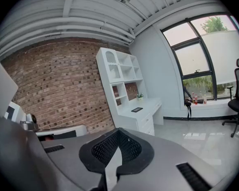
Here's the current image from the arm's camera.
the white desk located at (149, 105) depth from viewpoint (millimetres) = 948
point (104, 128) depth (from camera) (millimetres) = 1068
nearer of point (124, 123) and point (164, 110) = point (124, 123)
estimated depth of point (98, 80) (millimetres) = 1125
